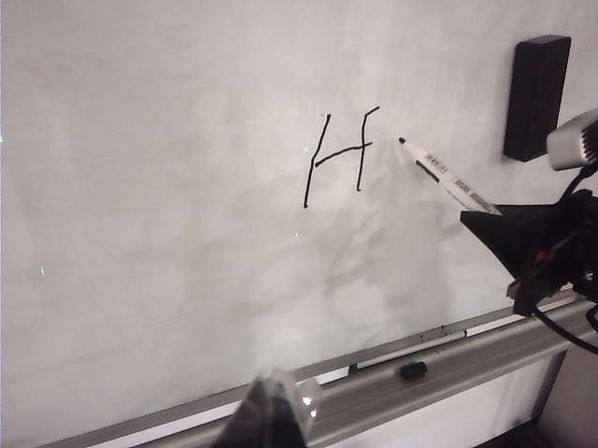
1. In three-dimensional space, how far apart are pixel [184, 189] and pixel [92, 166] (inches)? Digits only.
2.6
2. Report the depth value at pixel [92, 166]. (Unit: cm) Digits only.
30.0
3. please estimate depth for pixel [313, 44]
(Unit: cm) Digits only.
33.3
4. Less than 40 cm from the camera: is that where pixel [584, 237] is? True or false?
true
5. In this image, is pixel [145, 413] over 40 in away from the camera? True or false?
false
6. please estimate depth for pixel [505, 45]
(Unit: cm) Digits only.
41.9
